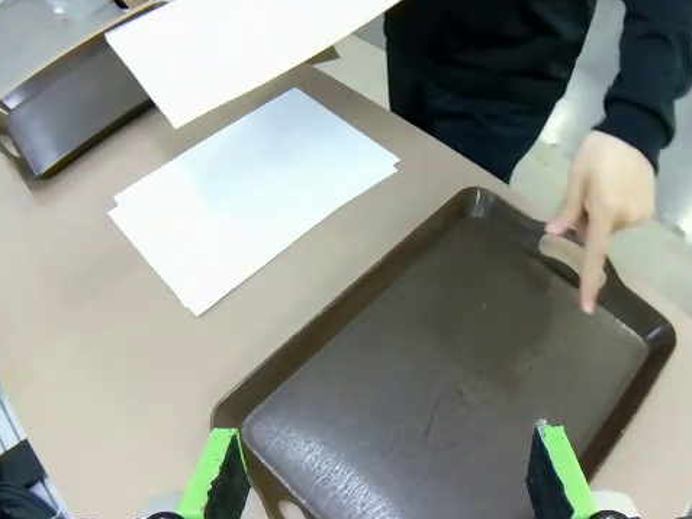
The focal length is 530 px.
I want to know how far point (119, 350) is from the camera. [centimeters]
Somewhere near 51.2 cm.
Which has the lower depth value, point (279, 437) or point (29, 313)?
That would be point (279, 437).
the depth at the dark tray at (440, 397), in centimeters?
That's 46.1 cm.
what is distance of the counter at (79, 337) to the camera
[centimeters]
Somewhere near 52.2 cm.
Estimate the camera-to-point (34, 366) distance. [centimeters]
Point (34, 366) sits about 50.4 cm away.
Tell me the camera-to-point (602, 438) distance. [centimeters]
Approximately 41.7 cm.
